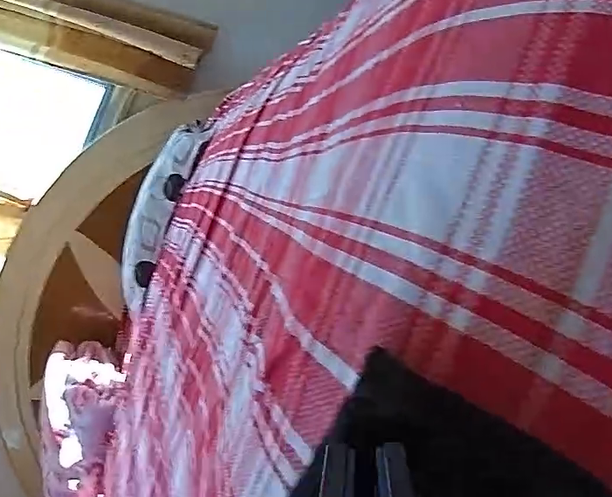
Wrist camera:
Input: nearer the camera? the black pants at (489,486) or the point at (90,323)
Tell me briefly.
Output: That's the black pants at (489,486).
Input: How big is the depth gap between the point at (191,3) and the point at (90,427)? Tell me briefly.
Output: The gap is 47.2cm.
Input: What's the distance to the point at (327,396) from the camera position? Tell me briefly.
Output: The depth is 22.4cm.
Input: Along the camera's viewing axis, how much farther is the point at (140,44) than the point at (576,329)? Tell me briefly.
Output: I'd say 158.2cm.
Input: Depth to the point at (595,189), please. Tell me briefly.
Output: 15.5cm from the camera.
